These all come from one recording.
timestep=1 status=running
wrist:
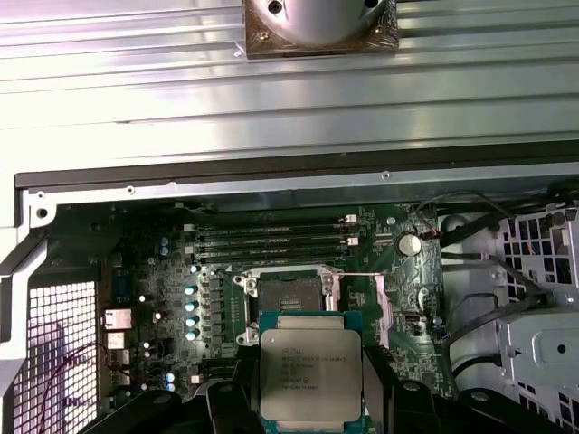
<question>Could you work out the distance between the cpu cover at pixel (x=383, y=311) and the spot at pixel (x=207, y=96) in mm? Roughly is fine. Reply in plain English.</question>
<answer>Taking depth into account, the cpu cover at pixel (x=383, y=311) and the spot at pixel (x=207, y=96) are 280 millimetres apart.</answer>
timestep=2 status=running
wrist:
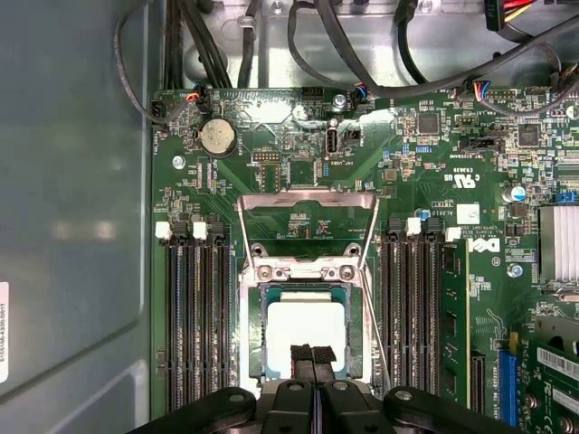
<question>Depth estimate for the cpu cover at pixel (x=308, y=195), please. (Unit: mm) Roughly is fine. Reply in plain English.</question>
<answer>The image puts the cpu cover at pixel (x=308, y=195) at a depth of 201 millimetres.</answer>
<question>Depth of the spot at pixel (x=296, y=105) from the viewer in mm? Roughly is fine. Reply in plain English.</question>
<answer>The spot at pixel (x=296, y=105) lies at roughly 210 millimetres from the camera.</answer>
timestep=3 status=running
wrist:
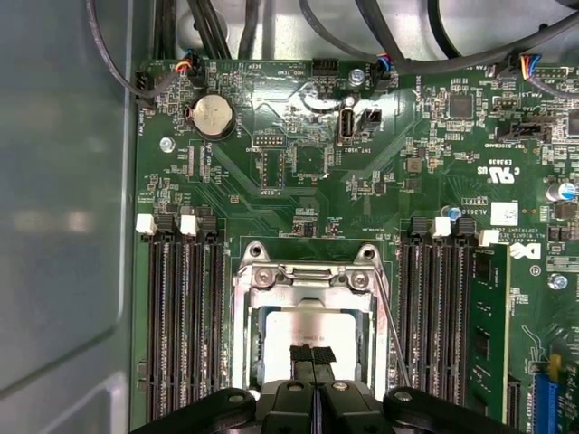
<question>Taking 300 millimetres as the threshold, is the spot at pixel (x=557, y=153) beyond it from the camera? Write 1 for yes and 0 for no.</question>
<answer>0</answer>
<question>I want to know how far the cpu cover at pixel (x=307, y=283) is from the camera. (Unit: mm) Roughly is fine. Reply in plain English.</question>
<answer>The image puts the cpu cover at pixel (x=307, y=283) at a depth of 172 millimetres.</answer>
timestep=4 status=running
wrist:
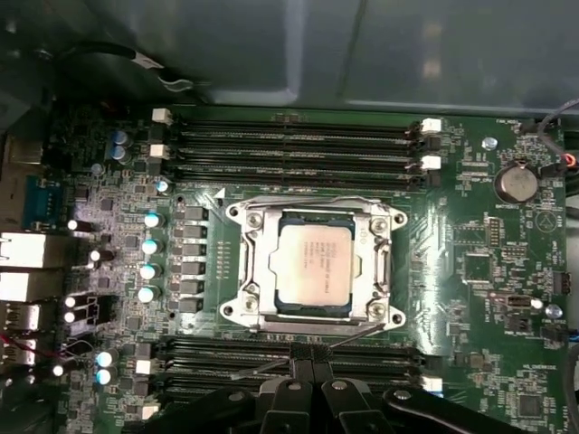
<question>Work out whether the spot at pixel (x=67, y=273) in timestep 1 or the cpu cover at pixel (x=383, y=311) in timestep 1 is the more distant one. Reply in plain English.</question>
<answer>Of the spot at pixel (x=67, y=273) in timestep 1 and the cpu cover at pixel (x=383, y=311) in timestep 1, the camera is farther from the cpu cover at pixel (x=383, y=311) in timestep 1.</answer>
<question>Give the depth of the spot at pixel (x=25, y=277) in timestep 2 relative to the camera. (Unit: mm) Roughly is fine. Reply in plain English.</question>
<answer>The spot at pixel (x=25, y=277) in timestep 2 appears at a camera distance of 116 millimetres.</answer>
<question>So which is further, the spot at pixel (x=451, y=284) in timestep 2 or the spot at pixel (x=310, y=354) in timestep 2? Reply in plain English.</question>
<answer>Comparing the spot at pixel (x=451, y=284) in timestep 2 with the spot at pixel (x=310, y=354) in timestep 2, the object at greater depth is the spot at pixel (x=451, y=284) in timestep 2.</answer>
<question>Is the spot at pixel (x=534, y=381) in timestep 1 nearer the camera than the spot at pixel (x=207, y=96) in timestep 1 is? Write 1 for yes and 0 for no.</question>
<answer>1</answer>
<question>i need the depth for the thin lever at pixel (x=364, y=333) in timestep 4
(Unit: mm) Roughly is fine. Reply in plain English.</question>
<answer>The distance from the camera to the thin lever at pixel (x=364, y=333) in timestep 4 comes out to 197 millimetres.</answer>
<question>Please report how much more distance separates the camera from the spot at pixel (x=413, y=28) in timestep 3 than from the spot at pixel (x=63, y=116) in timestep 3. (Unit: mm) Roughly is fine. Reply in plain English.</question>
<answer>The additional distance from the camera to the spot at pixel (x=413, y=28) in timestep 3, beyond the spot at pixel (x=63, y=116) in timestep 3, is 61 millimetres.</answer>
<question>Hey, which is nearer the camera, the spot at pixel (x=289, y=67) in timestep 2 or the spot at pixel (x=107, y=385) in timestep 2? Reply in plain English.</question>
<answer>Checking the spot at pixel (x=289, y=67) in timestep 2 against the spot at pixel (x=107, y=385) in timestep 2, the one with less depth is the spot at pixel (x=107, y=385) in timestep 2.</answer>
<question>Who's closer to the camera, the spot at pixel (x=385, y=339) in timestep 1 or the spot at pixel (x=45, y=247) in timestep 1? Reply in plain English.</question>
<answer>The nearer to the camera, of the spot at pixel (x=385, y=339) in timestep 1 and the spot at pixel (x=45, y=247) in timestep 1, is the spot at pixel (x=45, y=247) in timestep 1.</answer>
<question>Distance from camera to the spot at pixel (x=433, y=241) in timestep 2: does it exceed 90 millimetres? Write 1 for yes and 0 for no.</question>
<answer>1</answer>
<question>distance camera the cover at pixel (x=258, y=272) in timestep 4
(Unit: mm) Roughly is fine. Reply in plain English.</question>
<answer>From where the picture was taken, the cover at pixel (x=258, y=272) in timestep 4 is about 197 millimetres away.</answer>
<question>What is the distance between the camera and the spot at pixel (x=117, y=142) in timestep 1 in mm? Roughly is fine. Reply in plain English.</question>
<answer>The camera is separated from the spot at pixel (x=117, y=142) in timestep 1 by 372 millimetres.</answer>
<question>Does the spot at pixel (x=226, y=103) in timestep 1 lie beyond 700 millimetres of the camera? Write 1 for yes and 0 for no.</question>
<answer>0</answer>
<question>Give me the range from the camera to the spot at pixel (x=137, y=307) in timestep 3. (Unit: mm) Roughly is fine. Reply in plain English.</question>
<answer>From the lens, the spot at pixel (x=137, y=307) in timestep 3 is about 179 millimetres away.</answer>
